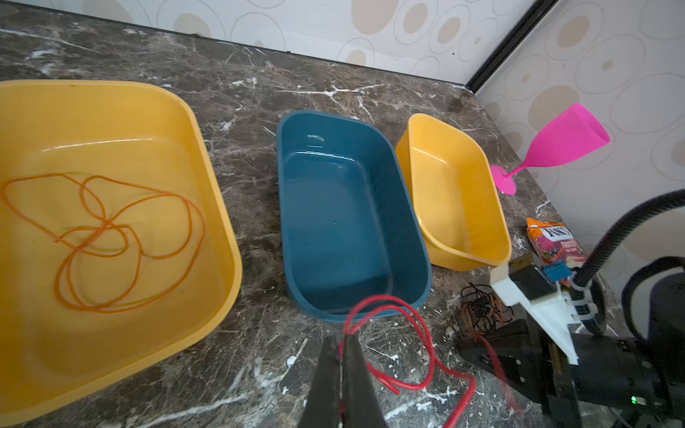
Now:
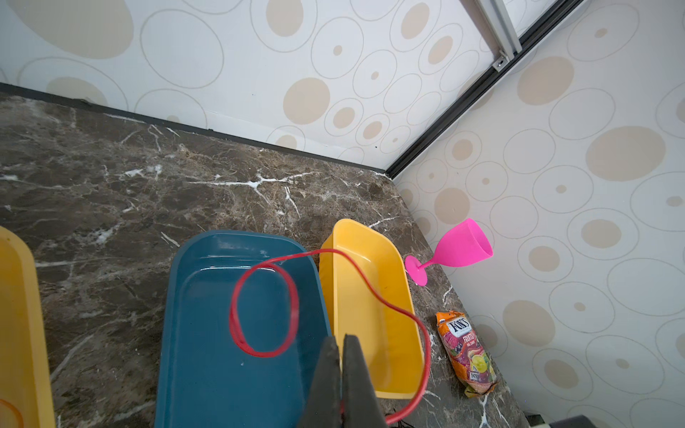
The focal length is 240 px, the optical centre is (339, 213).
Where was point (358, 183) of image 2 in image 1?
[432, 95]
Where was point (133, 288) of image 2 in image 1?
[250, 162]
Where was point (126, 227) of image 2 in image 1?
[240, 121]
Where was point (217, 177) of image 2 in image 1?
[299, 87]
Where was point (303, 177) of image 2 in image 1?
[375, 88]
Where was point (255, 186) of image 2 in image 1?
[331, 95]
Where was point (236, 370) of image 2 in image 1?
[330, 226]
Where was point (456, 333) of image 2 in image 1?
[552, 237]
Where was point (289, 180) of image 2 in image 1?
[361, 90]
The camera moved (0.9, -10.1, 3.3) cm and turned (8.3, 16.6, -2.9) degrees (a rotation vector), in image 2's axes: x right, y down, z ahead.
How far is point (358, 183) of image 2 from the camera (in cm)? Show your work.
In image 1: (432, 95)
Lens distortion: small, but non-square pixels can throw off triangulation
Depth ≈ 64.2 cm
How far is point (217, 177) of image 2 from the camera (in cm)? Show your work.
In image 1: (299, 87)
Lens distortion: small, but non-square pixels can throw off triangulation
Depth ≈ 38.5 cm
